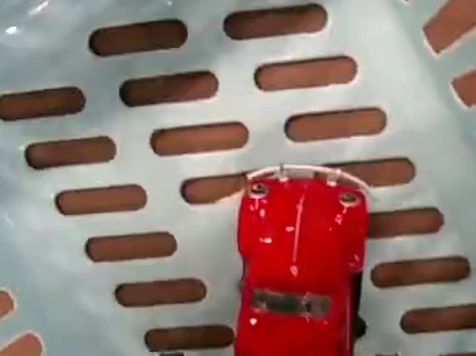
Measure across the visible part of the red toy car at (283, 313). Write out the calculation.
Actual size: about 3.7 cm
Endpoints: (239, 310), (352, 320)
Size in pixels = sqrt((352 - 239)^2 + (320 - 310)^2) = 113 px
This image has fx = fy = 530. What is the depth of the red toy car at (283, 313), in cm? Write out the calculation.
Distance = focal length * actual size / size in pixels = 530 * 3.7 / 113 = 17.4 cm
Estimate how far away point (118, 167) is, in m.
0.21
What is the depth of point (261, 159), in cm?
20.2
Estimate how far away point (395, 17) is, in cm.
18.6
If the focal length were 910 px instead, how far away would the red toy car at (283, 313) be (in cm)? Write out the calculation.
Distance = focal length * actual size / size in pixels = 910 * 3.7 / 113 = 29.8 cm
